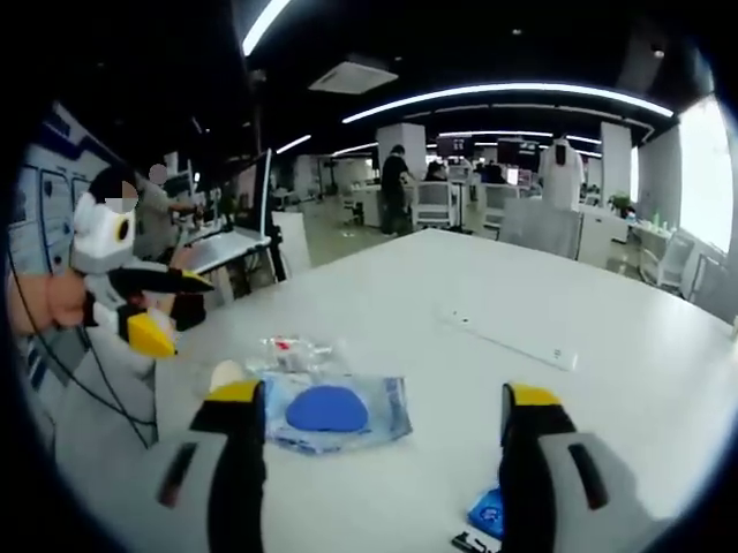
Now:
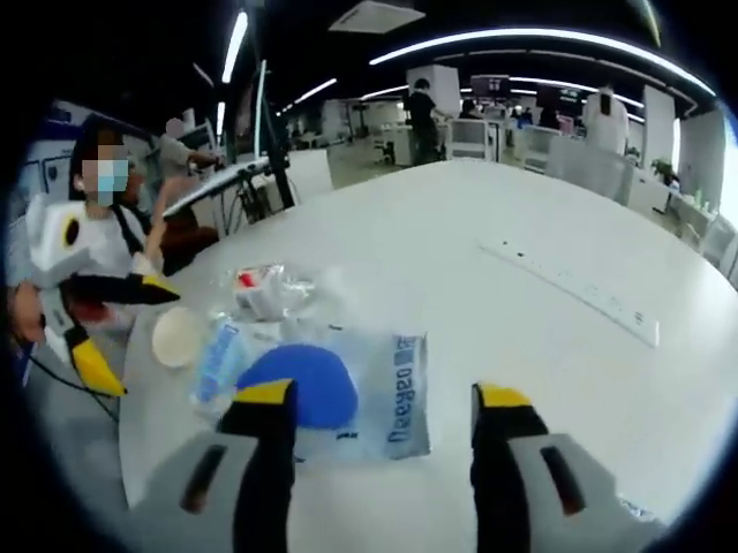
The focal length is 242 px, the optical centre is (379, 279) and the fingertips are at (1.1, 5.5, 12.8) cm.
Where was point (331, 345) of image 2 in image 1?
[346, 385]
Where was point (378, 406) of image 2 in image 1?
[381, 415]
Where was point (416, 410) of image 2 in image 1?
[403, 414]
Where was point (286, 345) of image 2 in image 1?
[315, 386]
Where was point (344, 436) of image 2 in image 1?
[362, 432]
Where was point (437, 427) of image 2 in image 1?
[416, 423]
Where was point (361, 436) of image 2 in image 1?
[372, 432]
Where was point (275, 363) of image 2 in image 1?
[308, 398]
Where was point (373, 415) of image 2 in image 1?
[378, 421]
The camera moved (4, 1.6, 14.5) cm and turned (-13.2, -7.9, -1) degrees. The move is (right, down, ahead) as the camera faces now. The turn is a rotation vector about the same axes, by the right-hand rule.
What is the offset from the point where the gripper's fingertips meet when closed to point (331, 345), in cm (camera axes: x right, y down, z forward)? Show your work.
Match in image 1: (346, 385)
Lens distortion: small
Without the rotation = (346, 385) rotated by (13.2, 7.9, 1) degrees = (380, 323)
Parallax in x = 380 − 331 = 49 px
Pixels from centre = 380 − 379 = 1 px
Depth = (focal length × move right − pixels from centre × move ahead) ÷ parallax = (242 × 4 − 1 × 14.5) ÷ 49 = (968 − 14.5) ÷ 49 = 953.5 ÷ 49 = 19.5 cm
Right of the camera ≈ -4.0 cm
Down from the camera ≈ 5.5 cm
From the fingertips = (right, down, depth) − fingertips = (-4.0, 5.5, 19.5) − (1.1, 5.5, 12.8) = (-5.1, 0.0, 6.7) cm
Between the fingers? no
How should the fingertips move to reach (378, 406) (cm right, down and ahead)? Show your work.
Match in image 1: (381, 415)
Lens distortion: too large to triangulate
Estimated depth ≈ 15.3 cm
Right of the camera ≈ 0.0 cm
Down from the camera ≈ 8.8 cm
From the fingertips = (right, down, depth) − fingertips = (0.0, 8.8, 15.3) − (1.1, 5.5, 12.8) = (-1.1, 3.3, 2.5) cm
Between the fingers? no
